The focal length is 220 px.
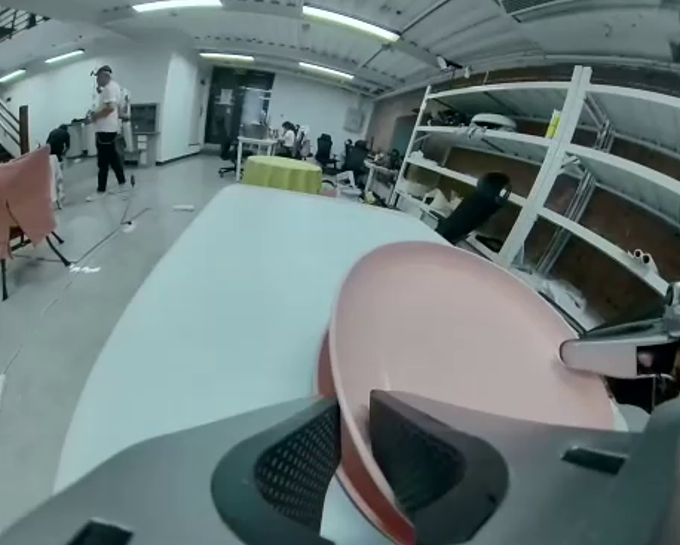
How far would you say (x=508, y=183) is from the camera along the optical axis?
3.673ft

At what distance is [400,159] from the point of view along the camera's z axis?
3683 mm

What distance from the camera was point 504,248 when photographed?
1301mm

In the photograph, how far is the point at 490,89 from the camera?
4.505 feet

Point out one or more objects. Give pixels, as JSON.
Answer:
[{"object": "plate", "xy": [477, 343]}]

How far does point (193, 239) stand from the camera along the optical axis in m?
0.312

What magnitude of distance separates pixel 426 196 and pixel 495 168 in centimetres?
85.6

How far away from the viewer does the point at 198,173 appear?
380.1 cm

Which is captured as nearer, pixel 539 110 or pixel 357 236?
pixel 357 236

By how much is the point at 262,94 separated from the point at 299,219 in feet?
22.180

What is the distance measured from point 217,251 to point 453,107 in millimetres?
3239

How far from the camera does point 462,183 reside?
2.504 metres

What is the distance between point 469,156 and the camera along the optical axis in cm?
237.6

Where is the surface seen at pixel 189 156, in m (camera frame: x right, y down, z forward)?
(-4.007, -3.052, 5.026)

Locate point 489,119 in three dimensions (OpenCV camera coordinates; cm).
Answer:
(123.8, -131.7, 145.8)

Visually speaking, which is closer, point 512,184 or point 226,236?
point 226,236

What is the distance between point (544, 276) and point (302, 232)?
1794mm

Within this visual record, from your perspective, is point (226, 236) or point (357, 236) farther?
point (357, 236)
